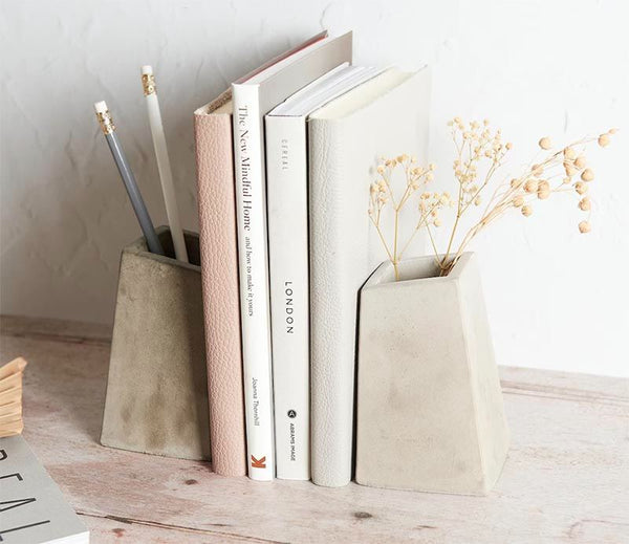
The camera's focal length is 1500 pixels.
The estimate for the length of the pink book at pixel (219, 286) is 20.6 cm.
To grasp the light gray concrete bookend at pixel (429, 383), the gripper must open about 7.8 cm.
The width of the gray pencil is 0.7 cm.
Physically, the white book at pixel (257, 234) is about 23.4 cm in length.
